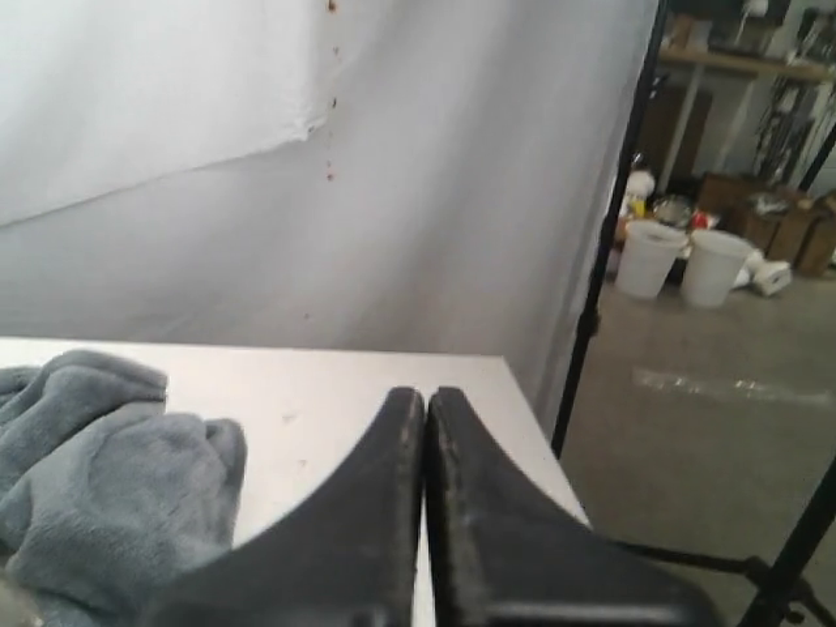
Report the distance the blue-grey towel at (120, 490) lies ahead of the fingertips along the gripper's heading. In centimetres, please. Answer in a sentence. The forward distance from the fingertips along the gripper's pointing direction to the blue-grey towel at (120, 490) is 27.1 centimetres.
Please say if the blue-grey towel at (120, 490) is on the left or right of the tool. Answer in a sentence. To center on the blue-grey towel at (120, 490), the arm must translate left.
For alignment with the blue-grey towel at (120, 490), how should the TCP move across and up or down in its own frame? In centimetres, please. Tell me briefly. Go 20.2 centimetres left and 21.3 centimetres down.
